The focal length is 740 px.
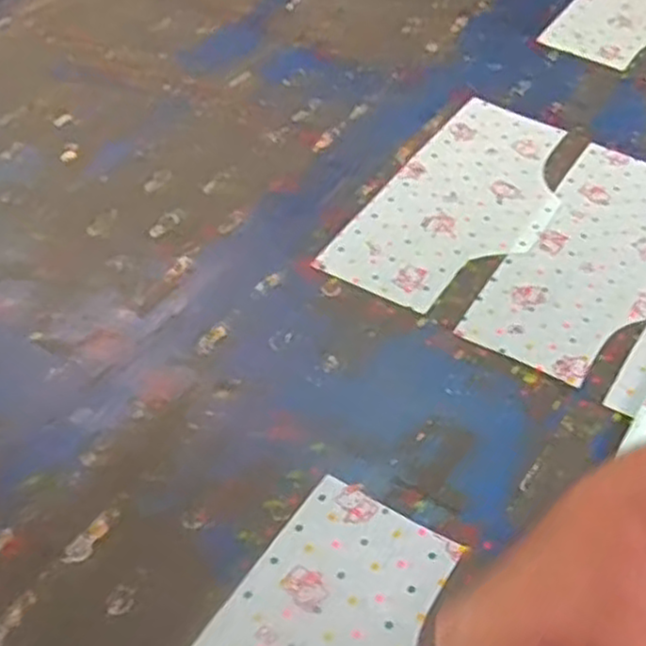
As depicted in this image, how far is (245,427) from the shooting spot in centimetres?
61.1

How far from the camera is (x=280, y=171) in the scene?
830 millimetres

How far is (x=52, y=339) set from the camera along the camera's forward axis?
27.22 inches

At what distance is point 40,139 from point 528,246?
20.94 inches

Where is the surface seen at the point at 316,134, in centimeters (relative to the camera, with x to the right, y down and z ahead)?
(0.0, -20.6, 87.0)

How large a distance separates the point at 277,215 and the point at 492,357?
0.903 ft

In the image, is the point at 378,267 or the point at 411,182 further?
the point at 411,182

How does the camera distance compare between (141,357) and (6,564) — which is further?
(141,357)

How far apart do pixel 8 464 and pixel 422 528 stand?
316 millimetres

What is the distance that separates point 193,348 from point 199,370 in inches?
1.04

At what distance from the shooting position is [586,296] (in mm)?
675

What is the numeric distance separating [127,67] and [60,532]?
61.0cm

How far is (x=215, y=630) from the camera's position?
0.502 metres

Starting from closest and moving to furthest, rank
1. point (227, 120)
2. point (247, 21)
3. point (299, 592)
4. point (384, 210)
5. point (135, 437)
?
point (299, 592)
point (135, 437)
point (384, 210)
point (227, 120)
point (247, 21)

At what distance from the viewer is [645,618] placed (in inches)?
10.46

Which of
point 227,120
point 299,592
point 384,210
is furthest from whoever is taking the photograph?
point 227,120

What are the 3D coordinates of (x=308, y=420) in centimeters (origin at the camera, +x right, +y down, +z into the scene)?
(-0.9, 8.1, 60.8)

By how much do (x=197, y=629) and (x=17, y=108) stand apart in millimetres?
649

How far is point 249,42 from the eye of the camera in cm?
100.0

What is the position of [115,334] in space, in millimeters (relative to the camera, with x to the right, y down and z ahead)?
(-171, 14, 685)

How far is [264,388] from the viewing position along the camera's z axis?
63.5cm

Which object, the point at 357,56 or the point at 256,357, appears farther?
the point at 357,56

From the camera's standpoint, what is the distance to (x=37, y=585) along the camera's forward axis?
53.9 cm
